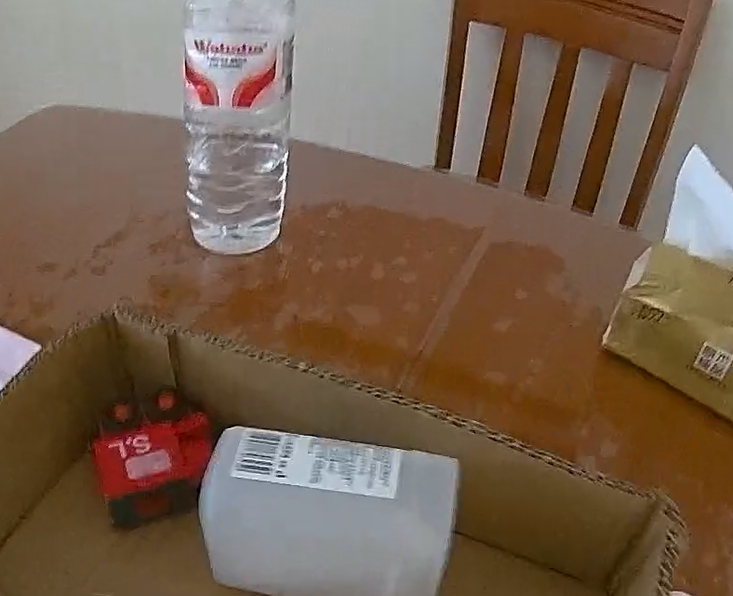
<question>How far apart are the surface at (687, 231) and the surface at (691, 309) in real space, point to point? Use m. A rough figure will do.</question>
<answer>Somewhere around 0.05 m.</answer>
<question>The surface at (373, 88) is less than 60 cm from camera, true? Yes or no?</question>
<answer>no</answer>
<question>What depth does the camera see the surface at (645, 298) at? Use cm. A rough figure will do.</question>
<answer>Around 36 cm.</answer>
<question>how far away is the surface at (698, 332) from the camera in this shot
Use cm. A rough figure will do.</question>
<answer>Roughly 35 cm.</answer>
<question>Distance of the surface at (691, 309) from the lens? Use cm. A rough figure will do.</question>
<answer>The camera is 35 cm from the surface at (691, 309).</answer>
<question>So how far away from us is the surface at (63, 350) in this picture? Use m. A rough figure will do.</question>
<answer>Maybe 0.27 m.</answer>
